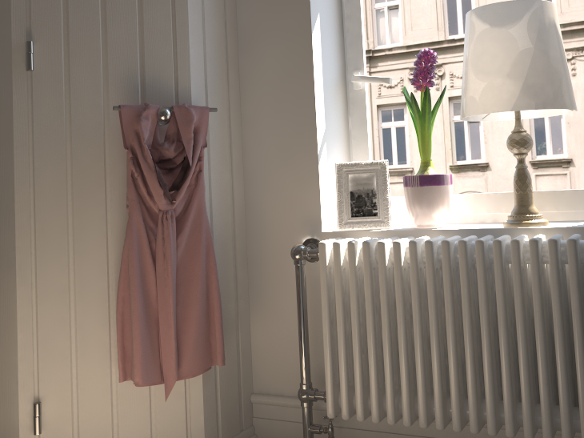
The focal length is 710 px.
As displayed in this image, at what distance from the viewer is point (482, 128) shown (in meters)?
2.30

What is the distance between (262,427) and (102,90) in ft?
4.01

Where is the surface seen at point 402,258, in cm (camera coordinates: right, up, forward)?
(31, -11, 204)

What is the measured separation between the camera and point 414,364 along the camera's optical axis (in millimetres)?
2117

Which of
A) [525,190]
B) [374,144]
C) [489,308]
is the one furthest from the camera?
[374,144]

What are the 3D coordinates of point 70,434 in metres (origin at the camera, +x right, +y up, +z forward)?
(-0.63, -0.61, 2.13)

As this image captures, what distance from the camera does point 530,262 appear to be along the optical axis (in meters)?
1.91

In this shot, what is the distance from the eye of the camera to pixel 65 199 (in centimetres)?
210

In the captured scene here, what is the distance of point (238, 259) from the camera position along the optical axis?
241cm

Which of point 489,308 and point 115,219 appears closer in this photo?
point 489,308

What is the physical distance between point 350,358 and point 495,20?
1.08 m

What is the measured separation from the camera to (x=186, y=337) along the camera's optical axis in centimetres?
217

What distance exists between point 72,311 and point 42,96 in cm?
63

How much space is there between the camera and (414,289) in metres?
2.02

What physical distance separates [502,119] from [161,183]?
1.10 meters

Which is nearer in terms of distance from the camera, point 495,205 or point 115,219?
point 115,219

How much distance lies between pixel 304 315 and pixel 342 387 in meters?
0.25

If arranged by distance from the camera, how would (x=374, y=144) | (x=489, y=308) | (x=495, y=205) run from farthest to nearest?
1. (x=374, y=144)
2. (x=495, y=205)
3. (x=489, y=308)

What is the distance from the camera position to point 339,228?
2.31 metres

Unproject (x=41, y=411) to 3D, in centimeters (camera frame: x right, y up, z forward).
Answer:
(-70, -53, 209)

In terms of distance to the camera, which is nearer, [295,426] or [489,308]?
[489,308]

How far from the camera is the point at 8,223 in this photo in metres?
2.07

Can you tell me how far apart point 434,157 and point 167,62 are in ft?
3.08
